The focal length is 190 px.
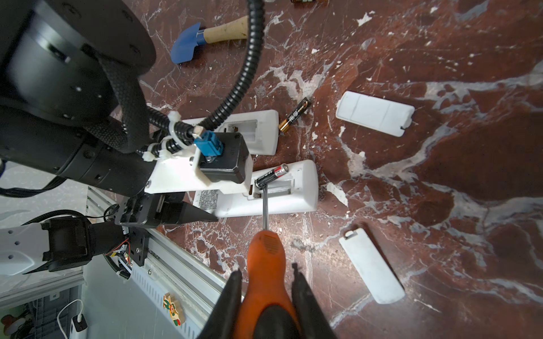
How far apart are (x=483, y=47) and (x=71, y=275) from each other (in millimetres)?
1000

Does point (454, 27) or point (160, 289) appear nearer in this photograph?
point (454, 27)

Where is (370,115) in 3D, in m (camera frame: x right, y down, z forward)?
(0.098, -0.048, 0.176)

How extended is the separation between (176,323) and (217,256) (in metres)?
0.14

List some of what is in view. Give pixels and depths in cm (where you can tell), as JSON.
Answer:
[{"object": "screwdriver", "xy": [265, 252]}, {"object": "table", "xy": [440, 176], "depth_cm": 15.0}, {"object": "loose battery", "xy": [295, 116], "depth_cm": 21.2}]

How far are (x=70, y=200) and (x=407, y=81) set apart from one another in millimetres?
874

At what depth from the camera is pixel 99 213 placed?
56.6cm

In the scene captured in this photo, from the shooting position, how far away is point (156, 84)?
0.40m

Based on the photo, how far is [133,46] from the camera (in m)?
0.11

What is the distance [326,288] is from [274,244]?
138 mm

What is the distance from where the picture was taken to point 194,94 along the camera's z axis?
0.33 meters

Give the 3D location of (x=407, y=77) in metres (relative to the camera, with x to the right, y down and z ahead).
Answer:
(0.122, -0.075, 0.163)

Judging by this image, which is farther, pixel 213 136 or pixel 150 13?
pixel 150 13

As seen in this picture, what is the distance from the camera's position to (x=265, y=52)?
246 millimetres

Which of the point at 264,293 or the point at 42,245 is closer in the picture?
the point at 264,293

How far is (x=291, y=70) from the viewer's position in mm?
225

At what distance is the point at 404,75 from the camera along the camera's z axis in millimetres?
165

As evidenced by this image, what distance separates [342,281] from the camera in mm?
189
